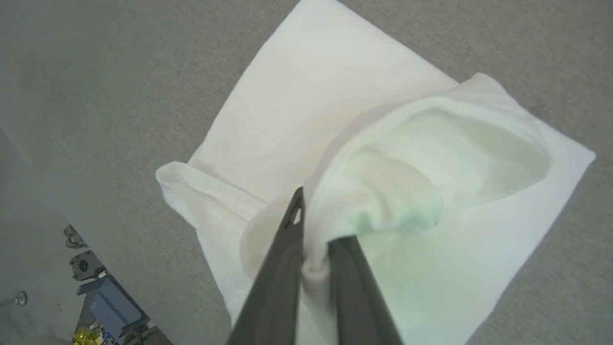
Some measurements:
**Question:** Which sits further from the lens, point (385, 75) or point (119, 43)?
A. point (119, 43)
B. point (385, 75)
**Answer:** A.

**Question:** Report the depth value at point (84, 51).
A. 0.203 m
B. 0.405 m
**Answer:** A.

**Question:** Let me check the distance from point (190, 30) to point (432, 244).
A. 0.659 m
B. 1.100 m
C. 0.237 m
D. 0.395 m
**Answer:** C.

